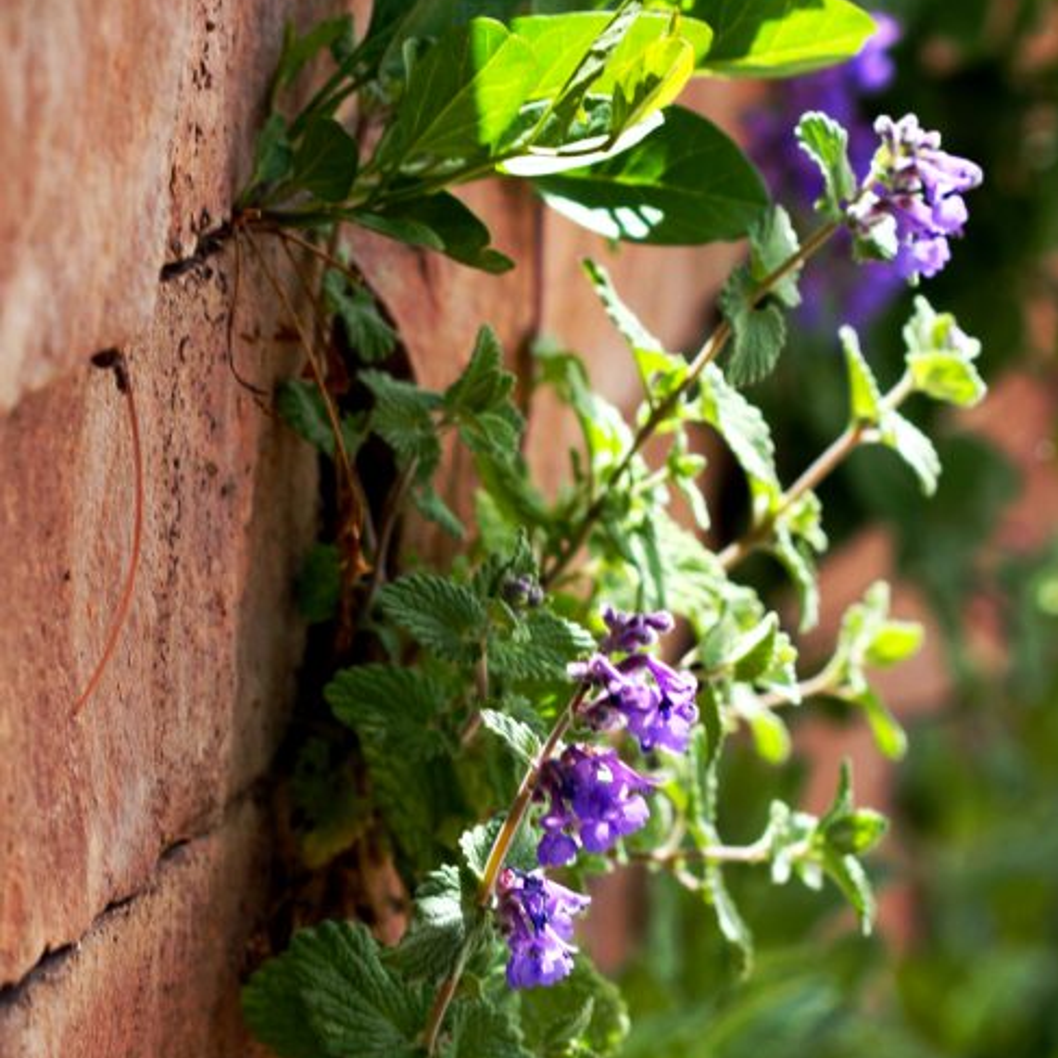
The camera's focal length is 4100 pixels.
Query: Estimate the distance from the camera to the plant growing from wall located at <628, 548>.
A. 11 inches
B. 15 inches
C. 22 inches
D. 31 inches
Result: D.
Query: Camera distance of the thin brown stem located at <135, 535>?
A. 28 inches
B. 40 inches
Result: A.
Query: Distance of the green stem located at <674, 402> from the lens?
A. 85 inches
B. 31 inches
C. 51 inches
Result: B.
